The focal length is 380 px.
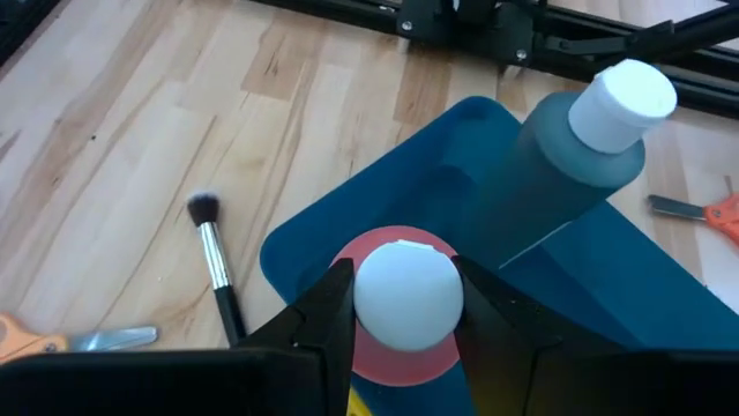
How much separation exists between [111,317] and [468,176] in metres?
0.270

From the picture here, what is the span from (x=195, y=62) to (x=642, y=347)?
0.417m

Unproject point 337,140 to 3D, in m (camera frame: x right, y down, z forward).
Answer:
(-0.028, -0.058, 0.306)

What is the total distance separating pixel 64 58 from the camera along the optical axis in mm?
308

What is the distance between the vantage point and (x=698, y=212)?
12.21 inches

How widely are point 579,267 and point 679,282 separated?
6.1 cm

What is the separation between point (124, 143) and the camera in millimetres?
282

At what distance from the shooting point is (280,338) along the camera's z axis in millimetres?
61

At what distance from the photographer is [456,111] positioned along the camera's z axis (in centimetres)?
25.3

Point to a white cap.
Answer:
(620, 106)

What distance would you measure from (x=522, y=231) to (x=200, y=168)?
0.752 feet

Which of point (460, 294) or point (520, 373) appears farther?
point (460, 294)

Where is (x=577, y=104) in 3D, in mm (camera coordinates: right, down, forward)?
(80, -42, 145)

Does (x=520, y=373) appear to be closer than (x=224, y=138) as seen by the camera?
Yes

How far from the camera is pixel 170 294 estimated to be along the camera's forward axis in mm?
241

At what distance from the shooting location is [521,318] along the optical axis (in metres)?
0.069

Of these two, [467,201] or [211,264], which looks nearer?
[211,264]

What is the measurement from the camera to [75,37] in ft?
1.046
